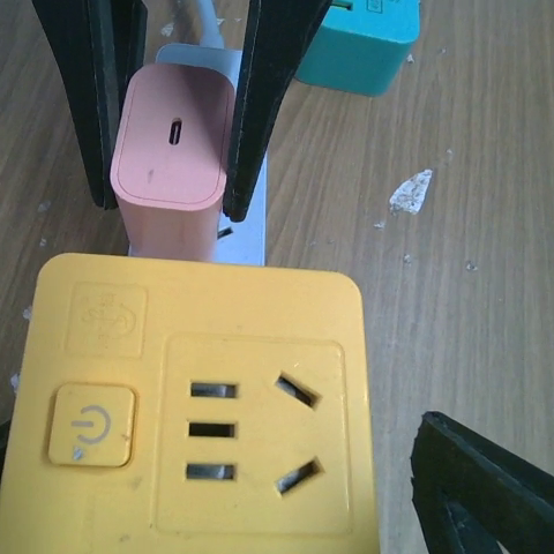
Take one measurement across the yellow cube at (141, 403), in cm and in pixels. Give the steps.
True span ≈ 5.8 cm
Edge pixels: (15, 403), (368, 403)
Apparent span = 368 − 15 = 353 px
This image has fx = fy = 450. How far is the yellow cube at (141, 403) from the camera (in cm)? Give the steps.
Depth = focal length × true span ÷ apparent span = 450 × 5.8 ÷ 353 = 7.4 cm
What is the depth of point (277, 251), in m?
0.180
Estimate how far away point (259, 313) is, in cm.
8.0
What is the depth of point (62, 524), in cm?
6.5
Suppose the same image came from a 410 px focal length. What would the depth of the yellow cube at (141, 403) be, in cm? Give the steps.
Depth = focal length × true span ÷ apparent span = 410 × 5.8 ÷ 353 = 6.7 cm
